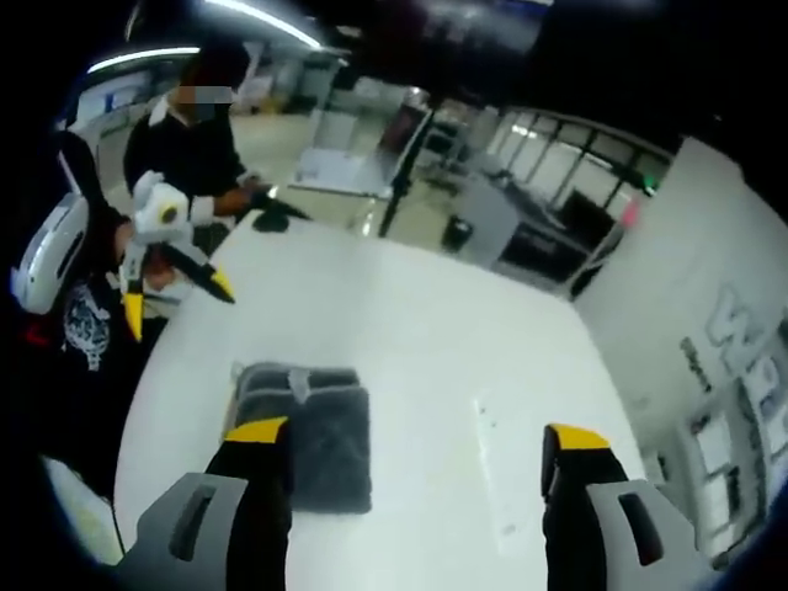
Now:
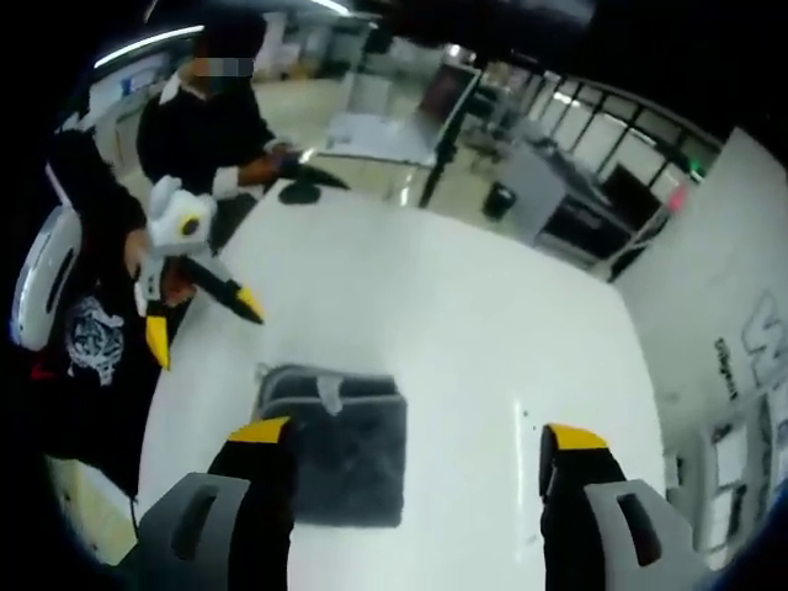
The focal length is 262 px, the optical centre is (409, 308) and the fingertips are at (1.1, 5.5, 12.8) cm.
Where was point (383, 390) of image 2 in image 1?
[347, 381]
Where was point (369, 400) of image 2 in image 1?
[335, 390]
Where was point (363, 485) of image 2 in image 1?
[332, 467]
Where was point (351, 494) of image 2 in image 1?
[321, 475]
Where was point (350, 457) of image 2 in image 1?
[319, 441]
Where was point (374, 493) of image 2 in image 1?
[343, 474]
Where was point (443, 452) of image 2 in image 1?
[407, 445]
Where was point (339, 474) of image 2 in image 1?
[309, 456]
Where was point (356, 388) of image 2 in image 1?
[323, 380]
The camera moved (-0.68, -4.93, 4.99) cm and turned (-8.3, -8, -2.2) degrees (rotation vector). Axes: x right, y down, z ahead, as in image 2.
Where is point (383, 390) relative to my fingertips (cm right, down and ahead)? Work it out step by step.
Same point in image 1: (347, 381)
Lens distortion: small
Without the rotation = (347, 381) rotated by (8.3, 8, 2.2) degrees = (384, 339)
Shift in y = 339 - 390 = -51 px
Pixels from centre = 339 - 308 = 31 px
Depth = (focal length × move down - pixels from centre × move ahead) / shift = (262 × (-4.93) - 31 × 4.99) / (-51) = (-1291.66 - 154.69) / (-51) = -1446.35 / (-51) = 28.4 cm
Right of the camera ≈ -2.9 cm
Down from the camera ≈ 9.3 cm
Offset = (right, down, depth) - fingertips = (-2.9, 9.3, 28.4) - (1.1, 5.5, 12.8) = (-4.0, 3.8, 15.6) cm
Is that point where the fingertips would close? no
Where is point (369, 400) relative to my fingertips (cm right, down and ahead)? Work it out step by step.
Same point in image 1: (335, 390)
Lens distortion: small
Without the rotation = (335, 390) rotated by (8.3, 8, 2.2) degrees = (373, 346)
Shift in y = 346 - 400 = -54 px
Pixels from centre = 346 - 308 = 38 px
Depth = (focal length × move down - pixels from centre × move ahead) / shift = (262 × (-4.93) - 38 × 4.99) / (-54) = (-1291.66 - 189.62) / (-54) = -1481.28 / (-54) = 27.4 cm
Right of the camera ≈ -4.4 cm
Down from the camera ≈ 10.2 cm
Offset = (right, down, depth) - fingertips = (-4.4, 10.2, 27.4) - (1.1, 5.5, 12.8) = (-5.5, 4.7, 14.6) cm
Is that point where the fingertips would close? no
